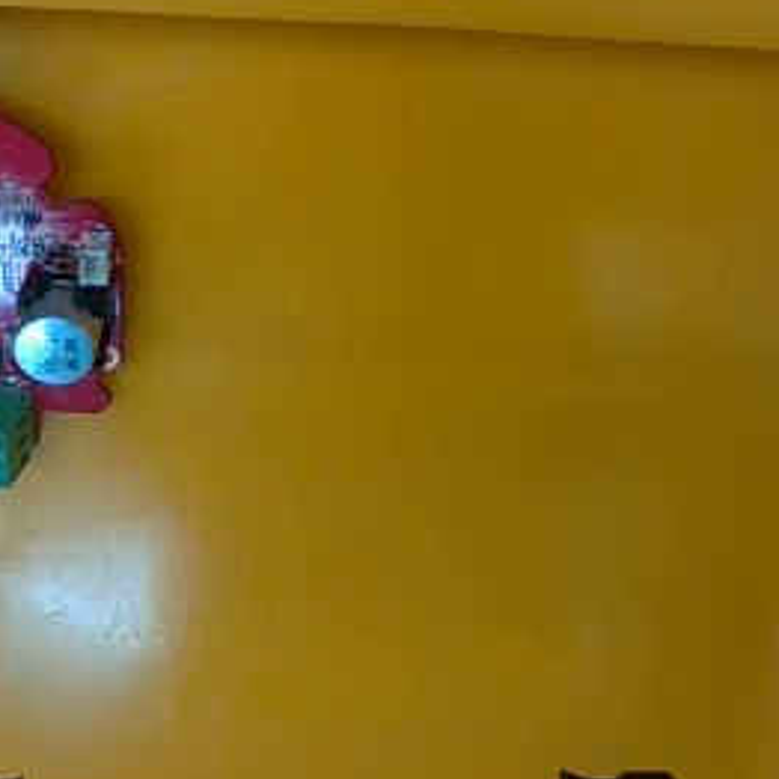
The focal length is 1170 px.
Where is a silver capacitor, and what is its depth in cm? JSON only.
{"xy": [55, 334], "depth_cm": 22.2}
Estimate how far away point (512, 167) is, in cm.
23.9
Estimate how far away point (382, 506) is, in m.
0.268
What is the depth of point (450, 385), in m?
0.257
